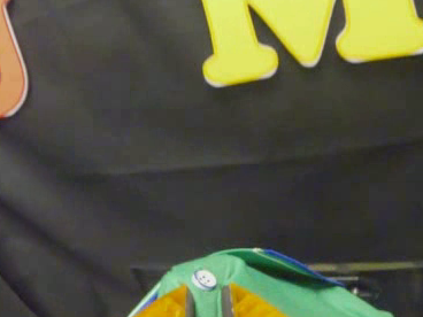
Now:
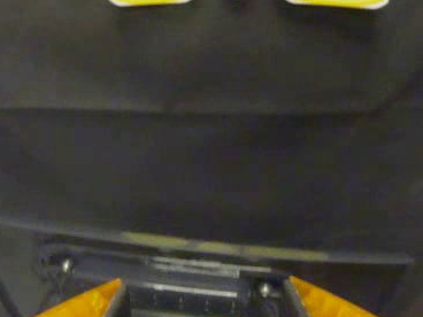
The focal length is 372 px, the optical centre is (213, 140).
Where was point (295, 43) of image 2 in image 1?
[363, 90]
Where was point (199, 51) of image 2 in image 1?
[289, 110]
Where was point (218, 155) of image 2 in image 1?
[319, 188]
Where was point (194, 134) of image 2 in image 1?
[297, 175]
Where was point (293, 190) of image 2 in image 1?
[384, 207]
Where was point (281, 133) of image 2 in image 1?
[366, 164]
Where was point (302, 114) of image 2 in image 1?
[381, 146]
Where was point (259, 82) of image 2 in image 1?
[341, 127]
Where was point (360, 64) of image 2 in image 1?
[420, 99]
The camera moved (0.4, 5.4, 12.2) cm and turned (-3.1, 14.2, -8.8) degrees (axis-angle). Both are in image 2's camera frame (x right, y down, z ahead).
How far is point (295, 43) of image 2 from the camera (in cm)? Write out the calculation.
Same point in image 1: (363, 90)
Lens distortion: too large to triangulate
Estimated depth: about 45.5 cm
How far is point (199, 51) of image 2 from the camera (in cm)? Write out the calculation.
Same point in image 1: (289, 110)
Lens distortion: too large to triangulate
Estimated depth: about 46.2 cm
